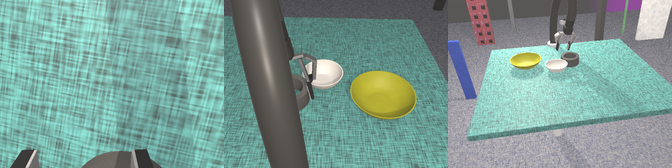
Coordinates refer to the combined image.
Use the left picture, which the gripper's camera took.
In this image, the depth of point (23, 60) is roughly 20.5 cm.
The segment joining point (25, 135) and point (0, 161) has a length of 4.4 cm.
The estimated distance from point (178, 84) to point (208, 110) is 3.5 cm.
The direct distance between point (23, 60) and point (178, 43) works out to 14.6 cm.
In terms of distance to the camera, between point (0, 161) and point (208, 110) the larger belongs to point (0, 161).
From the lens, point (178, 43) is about 18.6 cm away.
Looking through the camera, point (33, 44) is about 20.3 cm away.
